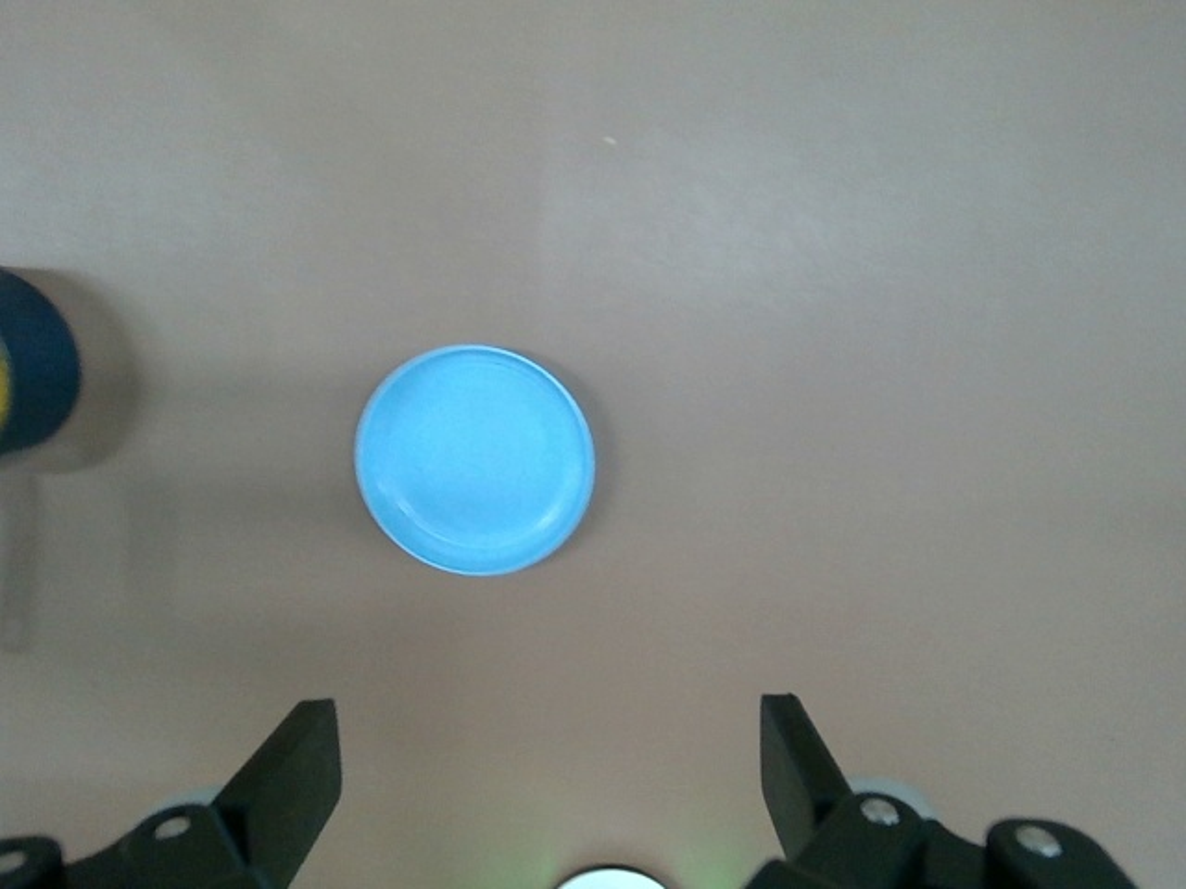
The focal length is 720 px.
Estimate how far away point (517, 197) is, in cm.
57.3
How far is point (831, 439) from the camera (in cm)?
61.3
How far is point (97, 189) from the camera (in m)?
0.57
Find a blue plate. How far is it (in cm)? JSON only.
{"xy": [475, 443], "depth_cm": 61.1}
